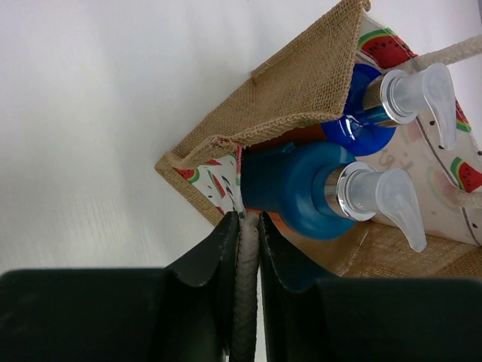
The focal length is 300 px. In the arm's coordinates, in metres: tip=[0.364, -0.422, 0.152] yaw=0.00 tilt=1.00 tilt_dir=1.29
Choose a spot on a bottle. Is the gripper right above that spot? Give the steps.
Bottle: at (320, 190)
Where the gripper would land: (192, 211)
Gap right in the picture: about 0.032 m
Gap up in the picture: about 0.014 m
Picture right, in the arm's axes = (cos(yaw), sin(yaw)) = (cos(0.00), sin(0.00)) = (1.000, 0.000)
Picture up, in the arm's axes = (-sin(yaw), cos(yaw)) = (0.000, 1.000)
Move = gap right * picture right + gap up * picture up = 0.032 * (1.000, 0.000) + 0.014 * (0.000, 1.000) = (0.032, 0.014) m
New position = tip + move = (0.364, -0.422) + (0.032, 0.014) = (0.396, -0.408) m
Length of the move = sqrt(0.032^2 + 0.014^2) = 0.035 m
Lined up (within 0.02 m)? 0.035 >= 0.02, so no
